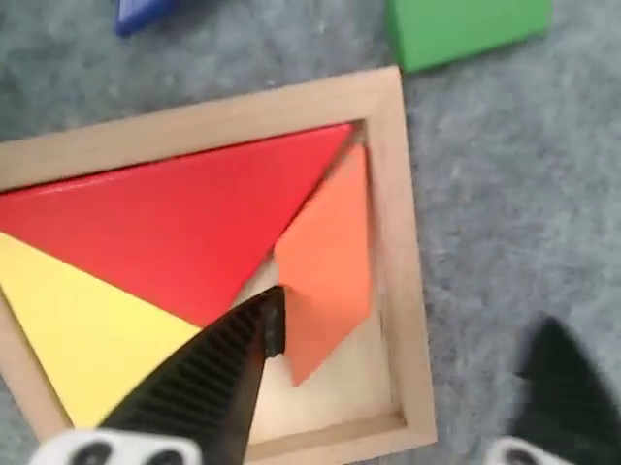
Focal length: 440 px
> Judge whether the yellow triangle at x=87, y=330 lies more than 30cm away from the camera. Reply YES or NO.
NO
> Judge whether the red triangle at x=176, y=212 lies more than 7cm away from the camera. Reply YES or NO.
YES
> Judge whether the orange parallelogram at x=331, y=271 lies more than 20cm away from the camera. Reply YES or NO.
NO
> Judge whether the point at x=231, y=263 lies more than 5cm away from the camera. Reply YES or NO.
YES
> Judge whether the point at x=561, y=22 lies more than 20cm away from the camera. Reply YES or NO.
NO
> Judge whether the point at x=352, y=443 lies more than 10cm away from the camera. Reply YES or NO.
YES
